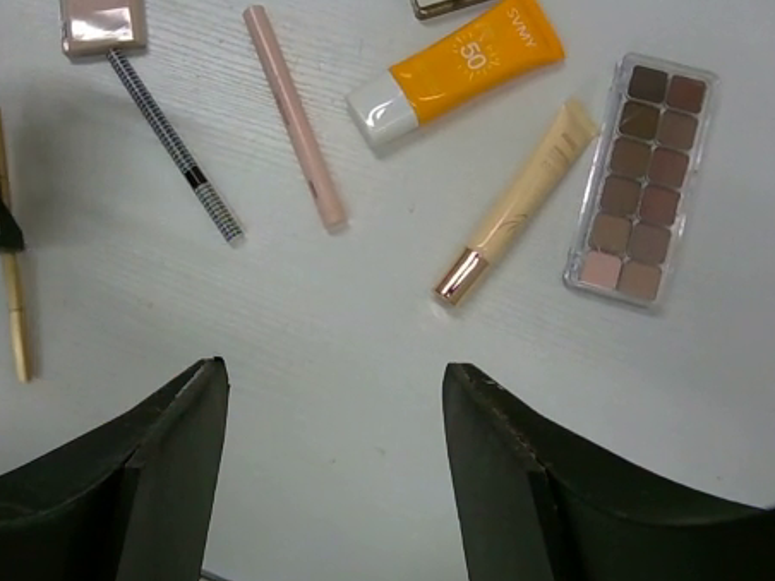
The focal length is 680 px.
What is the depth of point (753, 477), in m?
0.343
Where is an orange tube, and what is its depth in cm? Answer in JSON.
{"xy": [467, 65], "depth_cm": 35.1}
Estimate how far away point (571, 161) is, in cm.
35.3
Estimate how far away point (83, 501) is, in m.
0.072
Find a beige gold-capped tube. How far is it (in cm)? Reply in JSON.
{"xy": [516, 203], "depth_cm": 34.6}
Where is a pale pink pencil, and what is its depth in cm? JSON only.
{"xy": [294, 117], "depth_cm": 36.2}
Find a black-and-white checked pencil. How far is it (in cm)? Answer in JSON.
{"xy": [175, 148], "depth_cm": 36.5}
